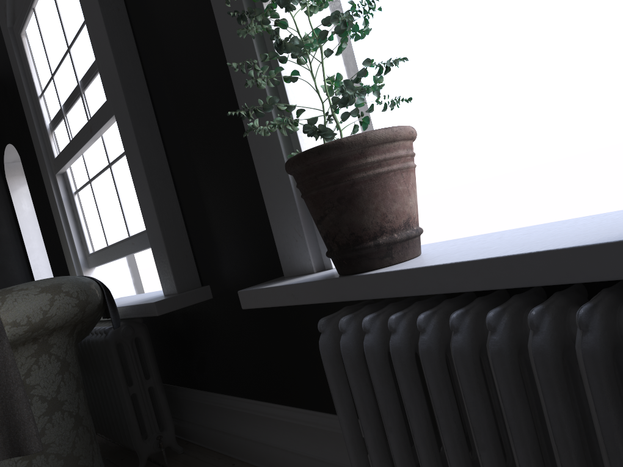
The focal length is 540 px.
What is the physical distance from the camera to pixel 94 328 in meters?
3.14

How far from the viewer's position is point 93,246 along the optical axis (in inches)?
153

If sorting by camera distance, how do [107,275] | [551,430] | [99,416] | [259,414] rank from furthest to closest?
1. [107,275]
2. [99,416]
3. [259,414]
4. [551,430]

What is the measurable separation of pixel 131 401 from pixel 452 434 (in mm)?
2255

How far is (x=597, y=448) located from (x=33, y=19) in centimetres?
399

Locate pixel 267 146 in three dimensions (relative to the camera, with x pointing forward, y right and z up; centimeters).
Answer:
(184, -15, 30)

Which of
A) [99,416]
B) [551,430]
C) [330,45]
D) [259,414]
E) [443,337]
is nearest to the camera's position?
[551,430]

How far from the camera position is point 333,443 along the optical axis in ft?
6.95

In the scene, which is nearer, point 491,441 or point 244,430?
point 491,441

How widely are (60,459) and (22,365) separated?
0.41 metres

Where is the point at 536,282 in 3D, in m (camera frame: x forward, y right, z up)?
(1.02, 0.42, -0.09)

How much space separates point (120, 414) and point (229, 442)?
0.67 metres

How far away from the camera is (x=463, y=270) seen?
1.14 m

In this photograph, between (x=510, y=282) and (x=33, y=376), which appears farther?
(x=33, y=376)

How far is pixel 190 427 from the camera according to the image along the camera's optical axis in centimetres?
318

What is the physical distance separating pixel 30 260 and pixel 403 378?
217 inches

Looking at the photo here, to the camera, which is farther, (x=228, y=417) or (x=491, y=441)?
(x=228, y=417)

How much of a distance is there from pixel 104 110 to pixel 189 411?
178 centimetres

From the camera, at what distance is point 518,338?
1037 mm

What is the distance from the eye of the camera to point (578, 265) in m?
0.95

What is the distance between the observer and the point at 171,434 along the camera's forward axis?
3.04 m

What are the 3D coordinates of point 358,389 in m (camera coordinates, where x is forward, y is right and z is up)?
(1.36, 0.12, -0.39)

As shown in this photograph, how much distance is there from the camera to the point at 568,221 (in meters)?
1.35
